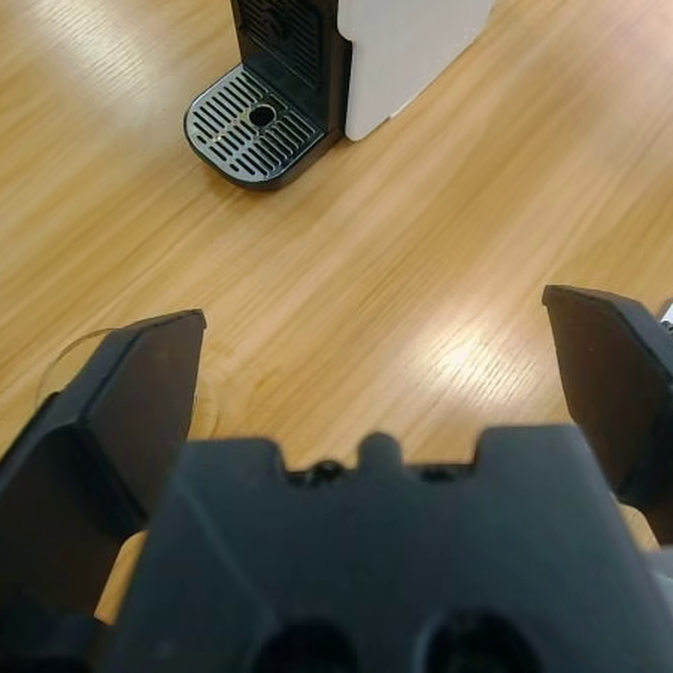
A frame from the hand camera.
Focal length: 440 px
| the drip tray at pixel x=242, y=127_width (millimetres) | 87 |
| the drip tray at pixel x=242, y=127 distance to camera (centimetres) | 31 |
